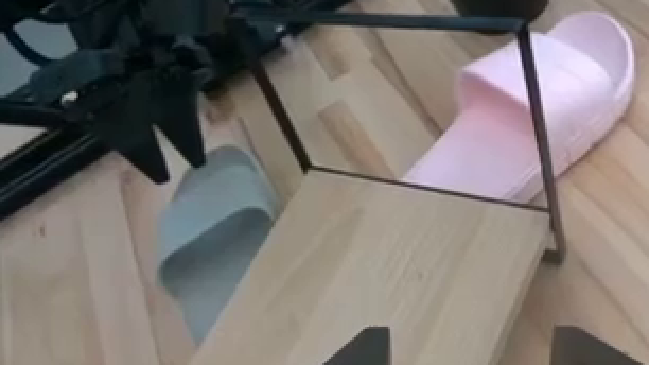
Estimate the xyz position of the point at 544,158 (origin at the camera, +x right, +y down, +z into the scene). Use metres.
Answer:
(0.127, -0.014, 0.385)

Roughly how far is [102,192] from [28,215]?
0.308 ft

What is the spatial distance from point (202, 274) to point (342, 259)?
12.8cm

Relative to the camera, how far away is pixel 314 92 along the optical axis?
67.4 cm

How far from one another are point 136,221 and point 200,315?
16.7cm

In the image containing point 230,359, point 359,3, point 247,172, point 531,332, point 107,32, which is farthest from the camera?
point 359,3

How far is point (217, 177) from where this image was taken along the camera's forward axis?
0.58 metres

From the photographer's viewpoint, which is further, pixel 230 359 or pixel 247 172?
pixel 247 172

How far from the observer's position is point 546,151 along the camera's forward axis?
0.38m

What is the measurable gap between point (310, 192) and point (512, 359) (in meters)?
0.20

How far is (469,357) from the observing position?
0.38 m

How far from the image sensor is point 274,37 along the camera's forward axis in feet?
2.40

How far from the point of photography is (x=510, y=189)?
1.518 ft

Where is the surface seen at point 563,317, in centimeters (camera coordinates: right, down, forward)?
(15.2, 8.5, 41.6)

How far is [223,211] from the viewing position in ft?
1.80

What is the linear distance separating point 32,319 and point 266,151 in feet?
0.84

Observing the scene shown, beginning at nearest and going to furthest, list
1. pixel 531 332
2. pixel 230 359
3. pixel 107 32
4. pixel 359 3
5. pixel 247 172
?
pixel 531 332 < pixel 230 359 < pixel 107 32 < pixel 247 172 < pixel 359 3

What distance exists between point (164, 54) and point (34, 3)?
9.1cm

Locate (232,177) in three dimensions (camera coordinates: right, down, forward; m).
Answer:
(-0.072, -0.003, 0.575)

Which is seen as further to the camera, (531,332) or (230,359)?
(230,359)

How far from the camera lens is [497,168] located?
18.81 inches

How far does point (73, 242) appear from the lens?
693 mm

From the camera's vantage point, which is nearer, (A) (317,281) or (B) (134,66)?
(A) (317,281)
